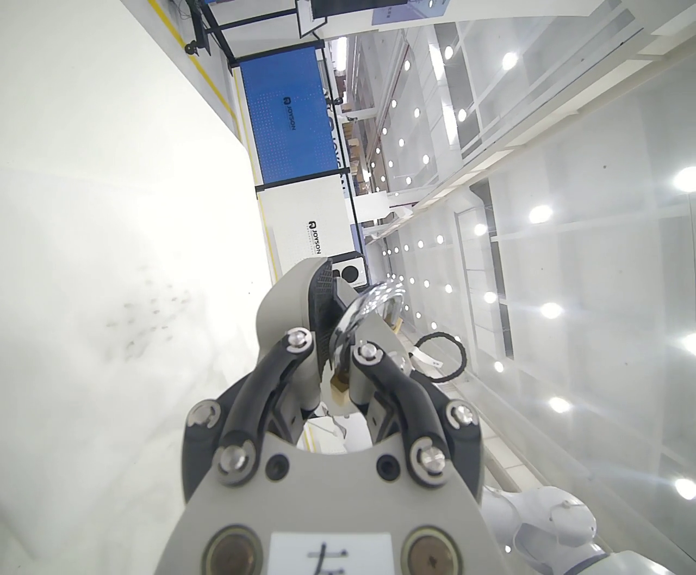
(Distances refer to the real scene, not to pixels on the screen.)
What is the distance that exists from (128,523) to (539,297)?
16.352 ft

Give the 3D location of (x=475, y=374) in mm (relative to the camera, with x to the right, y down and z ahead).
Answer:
(3016, 1914, 5614)

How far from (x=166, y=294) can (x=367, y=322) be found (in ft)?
0.749

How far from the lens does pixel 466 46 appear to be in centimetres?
399.5

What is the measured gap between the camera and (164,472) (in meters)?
0.212

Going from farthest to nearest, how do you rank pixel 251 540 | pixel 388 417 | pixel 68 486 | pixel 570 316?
pixel 570 316
pixel 68 486
pixel 388 417
pixel 251 540

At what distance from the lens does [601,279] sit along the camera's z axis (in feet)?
10.008

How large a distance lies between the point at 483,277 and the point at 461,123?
288.5 centimetres

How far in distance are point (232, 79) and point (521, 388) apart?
6242 millimetres

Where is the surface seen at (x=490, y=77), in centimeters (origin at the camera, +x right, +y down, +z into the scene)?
(232.2, -319.7, 372.4)

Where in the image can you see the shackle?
[372, 305]

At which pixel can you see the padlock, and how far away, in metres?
(341, 387), 0.112 metres

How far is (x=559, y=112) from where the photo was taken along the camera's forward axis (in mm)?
2929

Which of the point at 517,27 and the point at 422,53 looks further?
the point at 422,53

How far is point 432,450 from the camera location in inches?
2.42

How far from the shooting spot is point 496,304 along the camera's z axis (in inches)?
193.08

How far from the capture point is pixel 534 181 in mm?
3715

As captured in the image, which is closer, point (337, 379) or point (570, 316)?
point (337, 379)

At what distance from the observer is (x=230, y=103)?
2.552 metres
